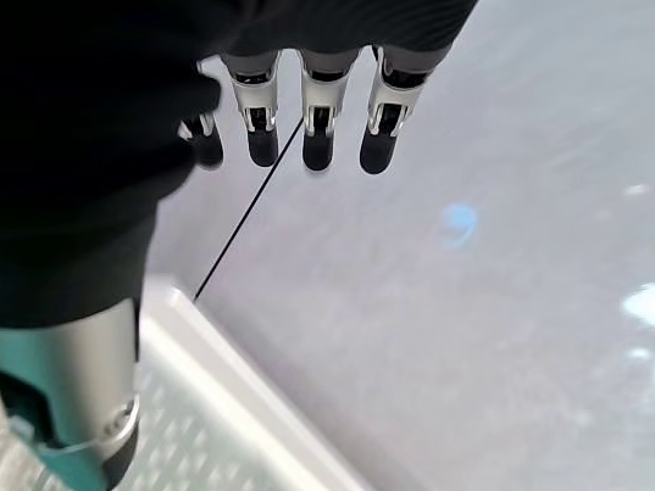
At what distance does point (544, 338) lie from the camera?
407 mm

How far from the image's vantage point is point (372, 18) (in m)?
0.072

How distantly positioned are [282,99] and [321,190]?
0.480 feet

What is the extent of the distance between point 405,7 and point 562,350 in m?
0.420

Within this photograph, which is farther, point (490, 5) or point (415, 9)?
point (490, 5)

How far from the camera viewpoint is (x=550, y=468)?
1.263 ft

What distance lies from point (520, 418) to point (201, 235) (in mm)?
427

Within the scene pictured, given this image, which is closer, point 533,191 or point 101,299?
point 101,299

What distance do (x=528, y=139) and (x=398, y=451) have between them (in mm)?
361

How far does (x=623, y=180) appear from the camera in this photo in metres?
0.411

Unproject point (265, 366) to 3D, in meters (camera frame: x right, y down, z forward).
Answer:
(-0.077, 0.149, 0.467)

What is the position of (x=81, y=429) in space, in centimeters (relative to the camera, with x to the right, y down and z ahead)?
(-3.1, 2.3, 4.6)

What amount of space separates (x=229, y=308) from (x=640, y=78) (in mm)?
509

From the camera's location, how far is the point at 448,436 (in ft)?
1.342

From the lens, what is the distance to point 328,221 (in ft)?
1.587

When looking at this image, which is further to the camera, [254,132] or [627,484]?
[627,484]

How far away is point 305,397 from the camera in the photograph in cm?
44.7

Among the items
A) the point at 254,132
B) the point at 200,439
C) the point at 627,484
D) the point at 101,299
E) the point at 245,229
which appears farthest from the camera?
the point at 245,229

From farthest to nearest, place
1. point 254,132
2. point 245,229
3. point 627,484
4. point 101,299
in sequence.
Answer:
point 245,229 > point 627,484 > point 254,132 > point 101,299

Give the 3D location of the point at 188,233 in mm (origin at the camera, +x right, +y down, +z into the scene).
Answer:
(-198, -17, 532)

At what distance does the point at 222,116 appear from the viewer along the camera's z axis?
56.0 centimetres

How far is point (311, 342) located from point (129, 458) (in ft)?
1.345

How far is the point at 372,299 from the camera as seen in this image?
0.452m
